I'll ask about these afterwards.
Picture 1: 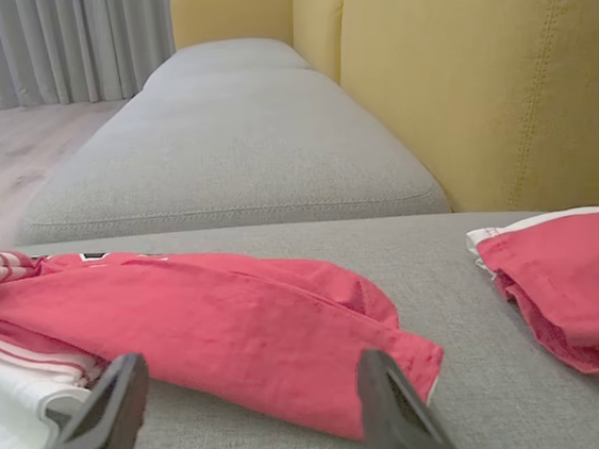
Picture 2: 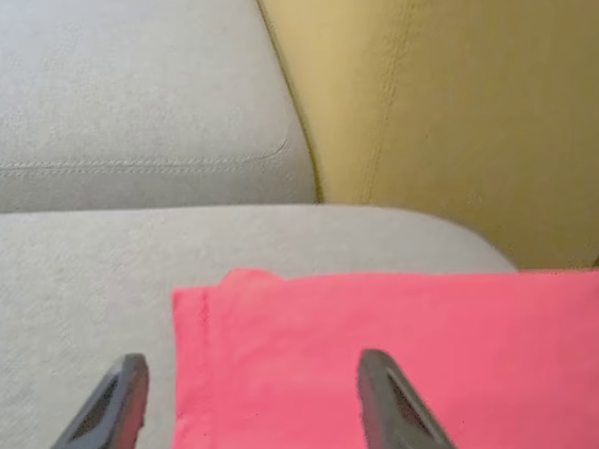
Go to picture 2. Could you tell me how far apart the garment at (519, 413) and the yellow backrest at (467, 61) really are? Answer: ~1.0 ft
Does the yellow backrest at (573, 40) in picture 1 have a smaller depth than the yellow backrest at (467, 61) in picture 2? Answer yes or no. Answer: no
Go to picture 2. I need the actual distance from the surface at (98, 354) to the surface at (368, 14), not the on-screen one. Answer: ~1.1 ft
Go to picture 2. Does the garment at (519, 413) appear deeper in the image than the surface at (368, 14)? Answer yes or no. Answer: no
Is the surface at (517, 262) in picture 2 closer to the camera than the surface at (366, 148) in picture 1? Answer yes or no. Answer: yes
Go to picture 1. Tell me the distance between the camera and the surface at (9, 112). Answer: ~11.1 ft
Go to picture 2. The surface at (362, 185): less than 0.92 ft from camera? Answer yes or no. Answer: no
